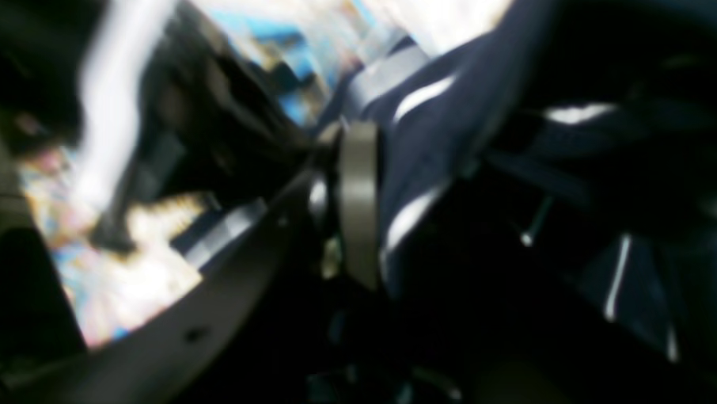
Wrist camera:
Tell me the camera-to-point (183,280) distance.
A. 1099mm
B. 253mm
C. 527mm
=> B
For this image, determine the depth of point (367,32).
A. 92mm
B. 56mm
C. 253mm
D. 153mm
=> C
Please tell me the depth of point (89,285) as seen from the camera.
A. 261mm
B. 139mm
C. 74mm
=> A
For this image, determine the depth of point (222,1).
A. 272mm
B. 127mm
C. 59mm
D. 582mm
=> A
